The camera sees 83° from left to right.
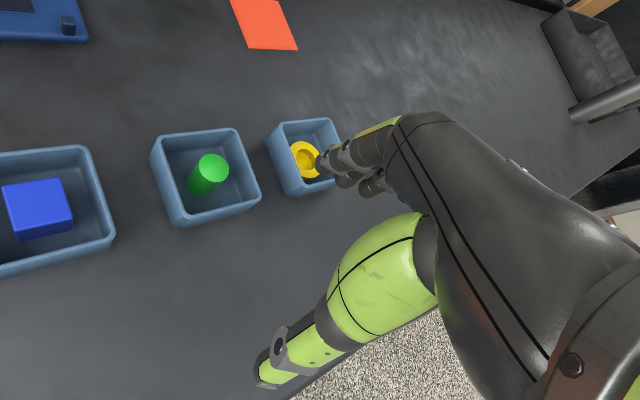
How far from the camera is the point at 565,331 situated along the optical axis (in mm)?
63

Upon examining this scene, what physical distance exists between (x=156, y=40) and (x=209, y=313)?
0.951 feet

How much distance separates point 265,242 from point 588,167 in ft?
3.521

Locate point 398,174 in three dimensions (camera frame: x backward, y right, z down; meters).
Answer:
(-0.120, 0.026, -0.009)

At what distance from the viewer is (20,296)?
0.850 ft

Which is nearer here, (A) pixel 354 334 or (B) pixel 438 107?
(A) pixel 354 334

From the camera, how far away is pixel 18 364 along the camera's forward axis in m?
0.247

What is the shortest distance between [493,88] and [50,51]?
0.839 metres

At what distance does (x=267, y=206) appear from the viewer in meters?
0.398

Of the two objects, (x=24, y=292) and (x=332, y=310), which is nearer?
(x=332, y=310)

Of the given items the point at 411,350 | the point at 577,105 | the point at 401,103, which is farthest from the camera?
the point at 411,350

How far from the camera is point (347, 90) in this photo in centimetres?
53.9

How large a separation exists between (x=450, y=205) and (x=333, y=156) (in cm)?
10.8

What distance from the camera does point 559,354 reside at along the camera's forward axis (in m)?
0.062

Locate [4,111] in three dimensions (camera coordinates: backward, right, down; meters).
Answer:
(-0.289, -0.253, -0.071)

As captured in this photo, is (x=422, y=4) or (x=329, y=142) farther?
(x=422, y=4)

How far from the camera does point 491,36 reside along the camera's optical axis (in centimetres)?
94.0

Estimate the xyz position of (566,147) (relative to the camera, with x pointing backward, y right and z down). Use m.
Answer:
(-0.992, 0.679, -0.145)

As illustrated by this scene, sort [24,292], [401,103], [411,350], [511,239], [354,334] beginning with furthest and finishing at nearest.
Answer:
[411,350], [401,103], [24,292], [354,334], [511,239]

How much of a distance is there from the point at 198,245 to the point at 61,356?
129 mm

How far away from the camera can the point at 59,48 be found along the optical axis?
328 mm

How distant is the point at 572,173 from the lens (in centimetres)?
95.5

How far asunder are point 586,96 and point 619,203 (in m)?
0.854
